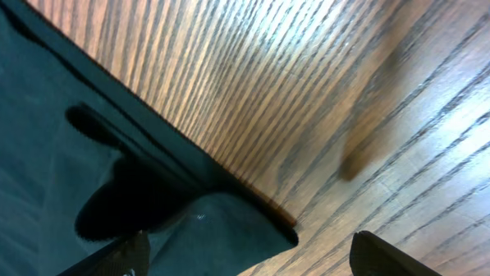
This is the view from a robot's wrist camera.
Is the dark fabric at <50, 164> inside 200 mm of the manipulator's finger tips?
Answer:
Yes
